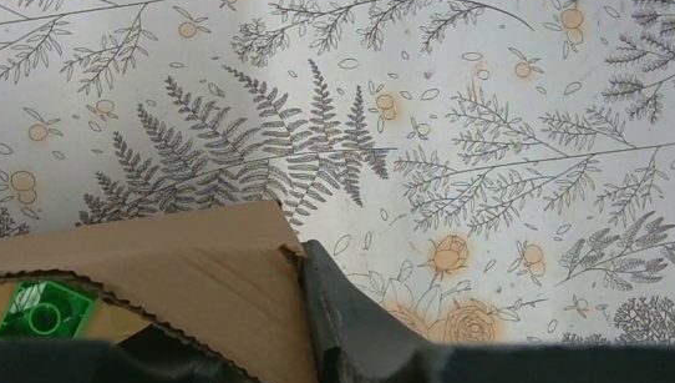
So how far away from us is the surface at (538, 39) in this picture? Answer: 11.9 in
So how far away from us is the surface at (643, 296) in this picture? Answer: 11.8 in
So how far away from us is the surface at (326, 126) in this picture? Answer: 10.8 in
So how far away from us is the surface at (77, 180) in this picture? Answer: 9.7 in
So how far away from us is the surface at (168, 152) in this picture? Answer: 10.1 in
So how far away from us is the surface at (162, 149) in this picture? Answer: 10.1 in
